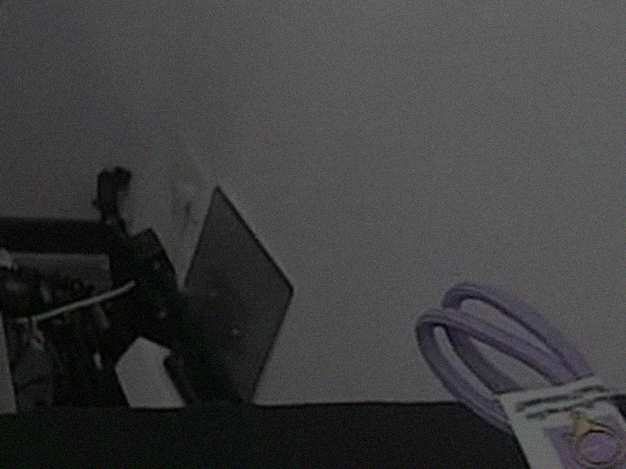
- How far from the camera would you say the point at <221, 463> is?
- Roughly 49.2 cm
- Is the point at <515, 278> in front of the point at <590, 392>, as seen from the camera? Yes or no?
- No
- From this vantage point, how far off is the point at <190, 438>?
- Roughly 49.9 cm
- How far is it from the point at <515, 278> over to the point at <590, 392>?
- Roughly 70.7 cm
